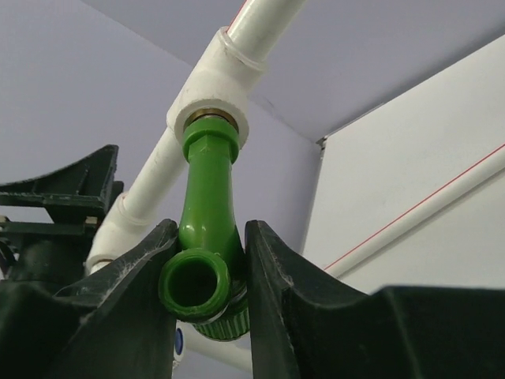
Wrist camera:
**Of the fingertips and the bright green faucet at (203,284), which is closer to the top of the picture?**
the fingertips

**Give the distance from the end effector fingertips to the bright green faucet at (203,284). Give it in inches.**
1.7 inches

